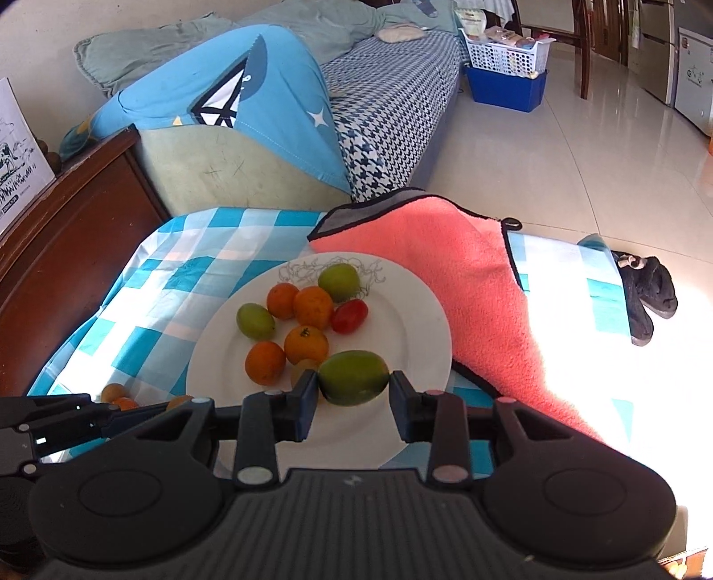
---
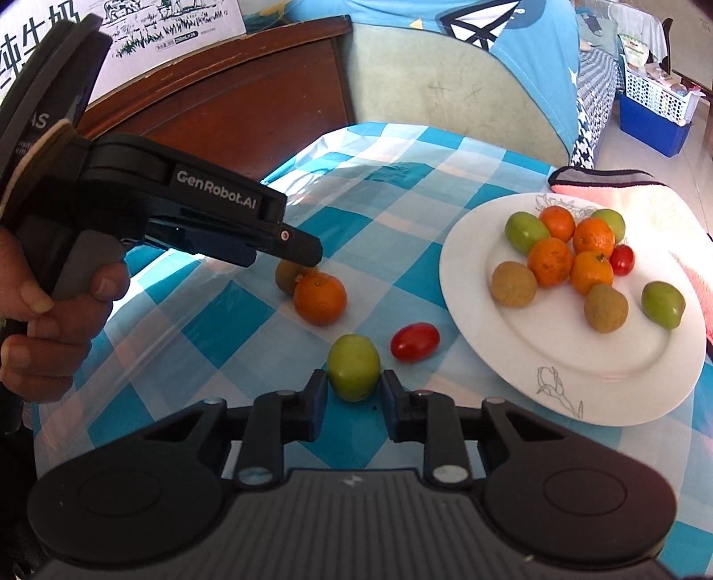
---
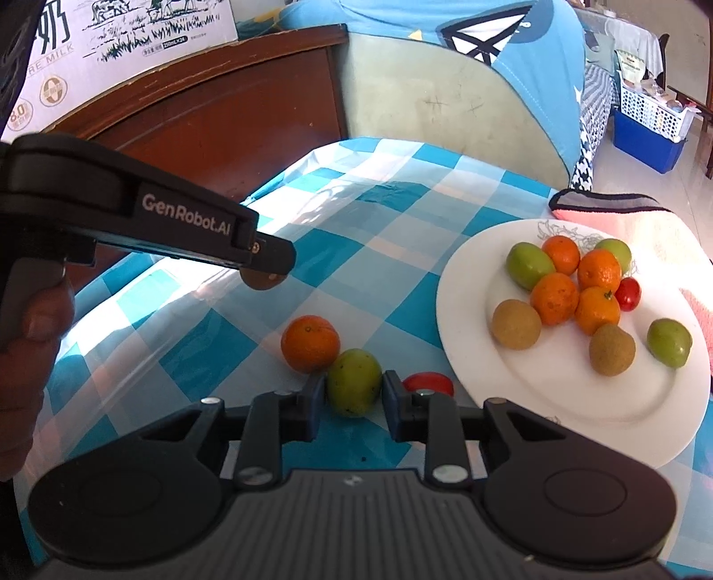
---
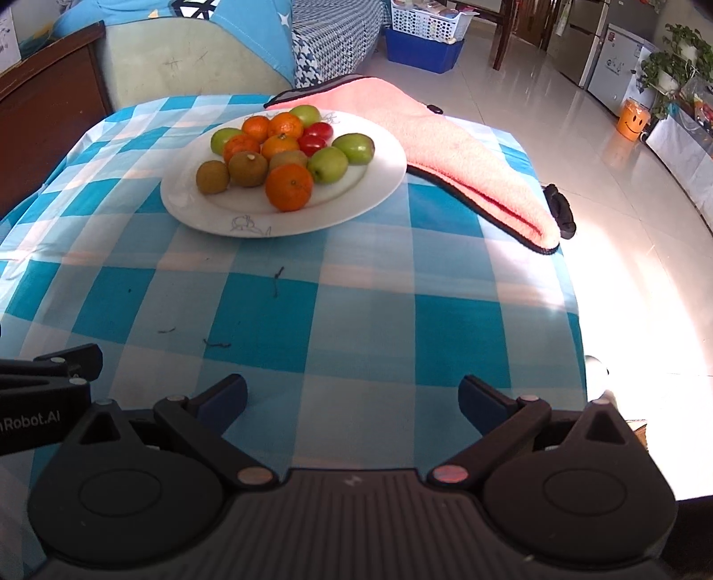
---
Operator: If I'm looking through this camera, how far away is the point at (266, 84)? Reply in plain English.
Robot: The distance between the camera and the point at (266, 84) comes out to 373 millimeters.
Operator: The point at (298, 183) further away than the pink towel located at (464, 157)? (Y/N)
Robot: N
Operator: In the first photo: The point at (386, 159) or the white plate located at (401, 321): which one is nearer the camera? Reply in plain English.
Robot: Of the point at (386, 159) and the white plate located at (401, 321), the camera is closer to the white plate located at (401, 321).
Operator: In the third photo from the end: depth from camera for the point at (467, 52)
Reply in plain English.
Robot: The camera is separated from the point at (467, 52) by 283 millimeters.
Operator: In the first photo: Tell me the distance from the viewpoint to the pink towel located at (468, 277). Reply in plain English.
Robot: The distance between the camera and the pink towel located at (468, 277) comes out to 230 millimeters.
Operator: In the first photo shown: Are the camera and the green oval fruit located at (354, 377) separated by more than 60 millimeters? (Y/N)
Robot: Y
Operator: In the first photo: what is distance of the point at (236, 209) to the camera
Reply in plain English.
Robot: The z-distance from the camera to the point at (236, 209) is 425 millimeters.
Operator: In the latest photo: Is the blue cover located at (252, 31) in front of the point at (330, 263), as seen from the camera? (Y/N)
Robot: N
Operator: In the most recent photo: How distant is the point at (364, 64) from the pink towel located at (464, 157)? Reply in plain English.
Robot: The real-world distance between the pink towel located at (464, 157) and the point at (364, 64) is approximately 1247 millimeters.
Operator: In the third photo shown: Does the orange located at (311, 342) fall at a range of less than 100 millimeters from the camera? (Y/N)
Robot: N
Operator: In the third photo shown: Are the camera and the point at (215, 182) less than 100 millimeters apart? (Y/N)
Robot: N
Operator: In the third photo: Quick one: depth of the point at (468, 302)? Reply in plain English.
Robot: The estimated depth of the point at (468, 302) from the camera is 190 millimeters.
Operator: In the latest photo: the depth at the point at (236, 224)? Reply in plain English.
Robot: The point at (236, 224) lies at roughly 202 millimeters from the camera.
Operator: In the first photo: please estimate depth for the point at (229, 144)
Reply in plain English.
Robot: The estimated depth of the point at (229, 144) from the camera is 353 millimeters.
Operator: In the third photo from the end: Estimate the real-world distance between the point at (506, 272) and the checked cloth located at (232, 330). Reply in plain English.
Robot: The vector from the point at (506, 272) to the checked cloth located at (232, 330) has a length of 181 millimeters.
